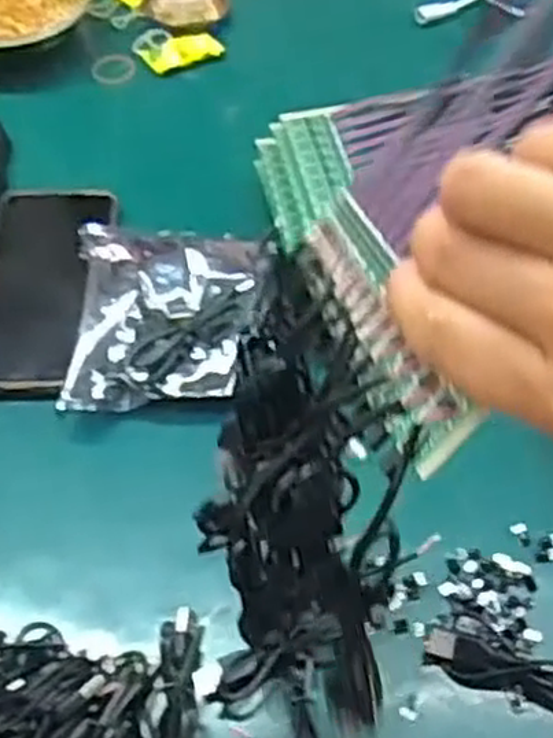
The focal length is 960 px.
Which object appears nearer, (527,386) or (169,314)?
(527,386)

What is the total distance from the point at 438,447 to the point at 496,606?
25.3cm

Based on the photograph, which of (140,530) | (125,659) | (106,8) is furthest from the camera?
(106,8)

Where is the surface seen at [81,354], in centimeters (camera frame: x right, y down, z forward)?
(-10.7, -0.7, 54.9)

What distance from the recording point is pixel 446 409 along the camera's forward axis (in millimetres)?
245

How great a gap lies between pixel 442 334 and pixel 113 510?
0.33 meters

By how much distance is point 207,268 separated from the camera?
58.9 cm

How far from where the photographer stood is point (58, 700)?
42.3 cm

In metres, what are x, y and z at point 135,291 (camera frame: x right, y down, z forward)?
(-0.080, -0.044, 0.567)

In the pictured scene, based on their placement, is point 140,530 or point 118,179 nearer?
point 140,530

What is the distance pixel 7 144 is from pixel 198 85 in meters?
0.14

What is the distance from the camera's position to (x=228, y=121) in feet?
2.34

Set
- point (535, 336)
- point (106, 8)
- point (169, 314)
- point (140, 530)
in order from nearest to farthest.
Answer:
point (535, 336), point (140, 530), point (169, 314), point (106, 8)

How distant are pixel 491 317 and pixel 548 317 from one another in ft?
0.05

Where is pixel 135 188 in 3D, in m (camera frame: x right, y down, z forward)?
(-0.093, -0.120, 0.668)

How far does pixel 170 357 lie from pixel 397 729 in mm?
244

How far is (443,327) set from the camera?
23.1cm

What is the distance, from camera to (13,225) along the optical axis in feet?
2.10

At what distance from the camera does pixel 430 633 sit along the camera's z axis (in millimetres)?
459

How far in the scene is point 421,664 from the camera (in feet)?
1.48

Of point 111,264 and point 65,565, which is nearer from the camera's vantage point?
point 65,565

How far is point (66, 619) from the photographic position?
473 mm

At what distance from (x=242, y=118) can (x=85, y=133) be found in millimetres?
111
